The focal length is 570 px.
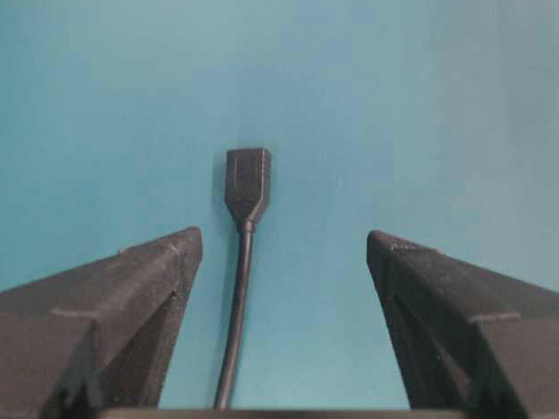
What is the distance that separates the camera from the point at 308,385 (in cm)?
22.6

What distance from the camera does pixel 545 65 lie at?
0.245m

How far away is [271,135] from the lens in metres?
0.247

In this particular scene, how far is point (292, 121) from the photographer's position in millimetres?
248

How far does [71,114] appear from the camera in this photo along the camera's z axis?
254 millimetres

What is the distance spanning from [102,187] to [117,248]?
0.093 feet

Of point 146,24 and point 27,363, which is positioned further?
point 146,24

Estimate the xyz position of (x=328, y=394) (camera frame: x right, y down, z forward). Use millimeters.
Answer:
(19, 73, 224)

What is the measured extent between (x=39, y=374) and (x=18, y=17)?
24.5 centimetres

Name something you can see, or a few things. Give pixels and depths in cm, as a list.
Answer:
- all-black socket (249,182): 23.2 cm

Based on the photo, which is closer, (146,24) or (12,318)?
(12,318)

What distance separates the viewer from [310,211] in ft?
0.785

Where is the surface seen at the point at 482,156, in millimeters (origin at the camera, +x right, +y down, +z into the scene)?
(84, -22, 239)

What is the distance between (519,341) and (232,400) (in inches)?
6.61

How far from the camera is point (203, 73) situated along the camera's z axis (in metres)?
0.255

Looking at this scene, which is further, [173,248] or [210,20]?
[210,20]

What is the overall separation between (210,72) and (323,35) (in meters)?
0.053

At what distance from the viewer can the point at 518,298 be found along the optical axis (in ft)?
0.295
